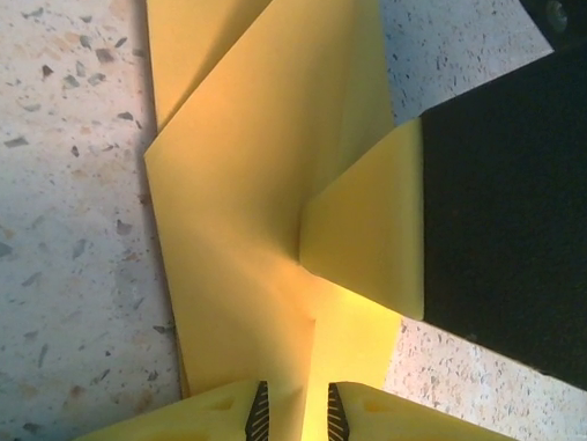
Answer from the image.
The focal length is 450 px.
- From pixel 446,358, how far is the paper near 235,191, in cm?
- roughly 11.9 centimetres
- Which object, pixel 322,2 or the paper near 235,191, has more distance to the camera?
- pixel 322,2
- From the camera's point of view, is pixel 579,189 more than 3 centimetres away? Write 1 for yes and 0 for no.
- 1
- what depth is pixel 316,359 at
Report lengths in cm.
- roughly 11.7 centimetres
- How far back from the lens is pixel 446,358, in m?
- roughly 0.173 metres
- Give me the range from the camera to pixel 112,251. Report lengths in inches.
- roughly 3.3 inches
